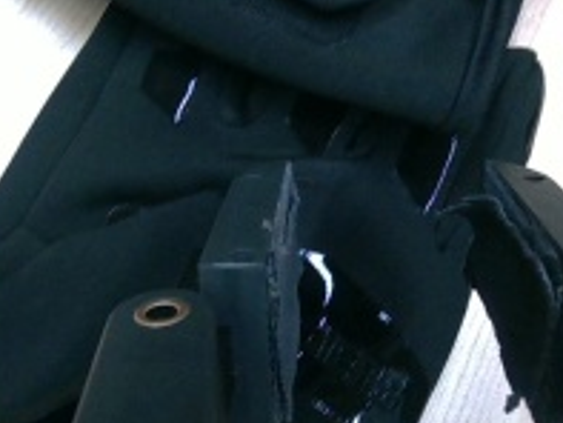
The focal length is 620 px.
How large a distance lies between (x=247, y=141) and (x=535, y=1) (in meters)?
0.09

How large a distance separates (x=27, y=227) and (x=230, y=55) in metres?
0.05

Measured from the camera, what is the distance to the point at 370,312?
0.399 ft

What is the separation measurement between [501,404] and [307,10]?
98 mm

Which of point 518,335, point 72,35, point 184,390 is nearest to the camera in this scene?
point 184,390

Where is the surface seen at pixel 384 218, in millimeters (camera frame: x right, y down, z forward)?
(21, 2, 127)

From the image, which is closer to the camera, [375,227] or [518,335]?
[518,335]

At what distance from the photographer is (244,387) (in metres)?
0.08

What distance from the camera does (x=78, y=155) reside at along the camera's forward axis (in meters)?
0.12

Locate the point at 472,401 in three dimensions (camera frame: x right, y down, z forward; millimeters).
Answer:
(44, 44, 138)

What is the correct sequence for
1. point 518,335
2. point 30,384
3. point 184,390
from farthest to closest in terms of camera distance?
point 30,384 → point 518,335 → point 184,390

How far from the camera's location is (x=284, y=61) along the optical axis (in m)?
0.12

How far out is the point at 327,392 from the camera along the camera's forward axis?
0.12m

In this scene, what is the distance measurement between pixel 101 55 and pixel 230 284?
0.239 ft

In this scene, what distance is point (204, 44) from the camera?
12.5cm

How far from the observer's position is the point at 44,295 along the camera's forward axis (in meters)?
0.12

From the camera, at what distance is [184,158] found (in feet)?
0.41

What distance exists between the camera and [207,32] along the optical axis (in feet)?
0.41

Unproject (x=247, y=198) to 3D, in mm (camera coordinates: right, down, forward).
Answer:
(-5, -2, 93)

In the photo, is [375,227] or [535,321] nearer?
[535,321]

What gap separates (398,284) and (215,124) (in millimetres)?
49

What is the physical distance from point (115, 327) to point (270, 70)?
2.73 inches

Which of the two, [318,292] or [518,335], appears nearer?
[518,335]
